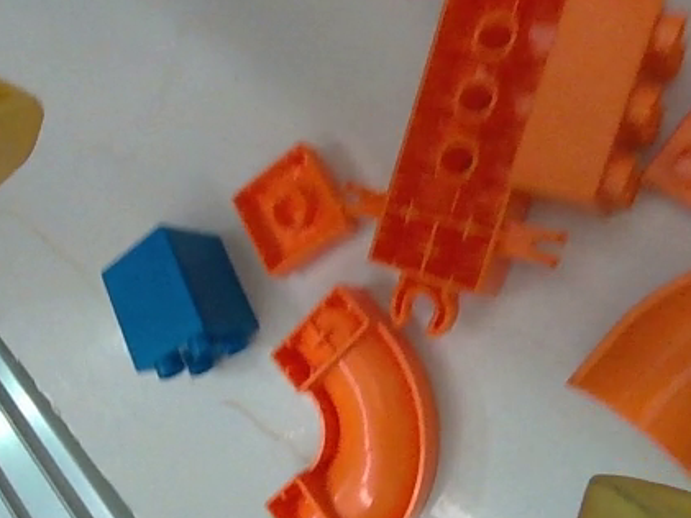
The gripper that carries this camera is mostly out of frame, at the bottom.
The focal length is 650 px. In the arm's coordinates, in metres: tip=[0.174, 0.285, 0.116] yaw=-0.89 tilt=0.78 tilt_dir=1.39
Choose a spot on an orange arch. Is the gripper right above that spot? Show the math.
Orange arch: pixel (361, 446)
Where the gripper would land: (461, 424)
Offset right in the picture: about -0.026 m
Offset up in the picture: about -0.008 m
Picture right, in the arm's axes = (cos(yaw), sin(yaw)) = (cos(-0.89), sin(-0.89)) = (0.629, -0.777)
Picture up, in the arm's axes = (-sin(yaw), cos(yaw)) = (0.777, 0.629)
Move = offset right * picture right + offset up * picture up = -0.026 * (0.629, -0.777) + (-0.008) * (0.777, 0.629) = (-0.023, 0.015) m
New position = tip + move = (0.174, 0.285) + (-0.023, 0.015) = (0.151, 0.300) m
Length of the move = sqrt((-0.023)^2 + 0.015^2) = 0.027 m
Lined up (within 0.02 m)? 0.027 >= 0.02, so no
